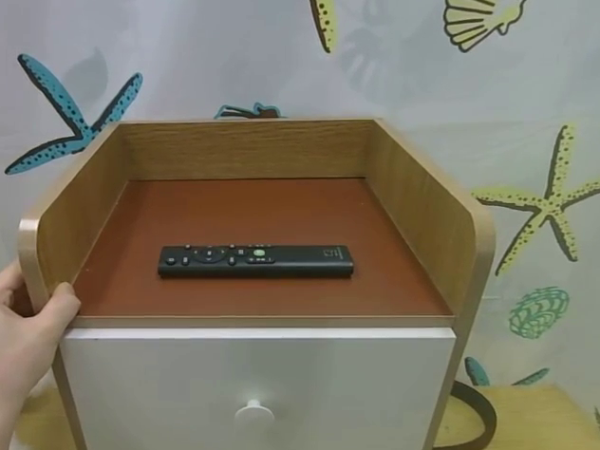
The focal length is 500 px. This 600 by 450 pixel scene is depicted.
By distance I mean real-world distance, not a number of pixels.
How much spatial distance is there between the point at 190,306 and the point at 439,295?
0.182 metres

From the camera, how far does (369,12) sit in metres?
0.548

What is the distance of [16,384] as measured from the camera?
0.282 meters

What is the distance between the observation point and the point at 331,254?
407 millimetres

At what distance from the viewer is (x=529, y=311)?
0.780 meters

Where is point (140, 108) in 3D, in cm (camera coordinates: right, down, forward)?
(-18.2, -14.7, 57.0)

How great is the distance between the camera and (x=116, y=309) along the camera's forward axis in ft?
1.126

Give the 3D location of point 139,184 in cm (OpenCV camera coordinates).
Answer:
(-18.7, -5.3, 57.6)

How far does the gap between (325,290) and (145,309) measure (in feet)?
0.437

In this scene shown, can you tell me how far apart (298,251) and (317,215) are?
0.339 ft

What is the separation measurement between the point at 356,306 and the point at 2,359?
0.239 m

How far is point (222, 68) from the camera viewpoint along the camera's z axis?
1.842 ft

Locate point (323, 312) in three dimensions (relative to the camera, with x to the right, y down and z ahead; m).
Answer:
(0.017, 0.069, 0.359)

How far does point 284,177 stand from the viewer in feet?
1.979

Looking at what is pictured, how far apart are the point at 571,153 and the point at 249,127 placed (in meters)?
0.389

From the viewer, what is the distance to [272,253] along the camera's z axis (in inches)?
15.66

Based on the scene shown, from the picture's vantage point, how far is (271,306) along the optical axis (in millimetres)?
358
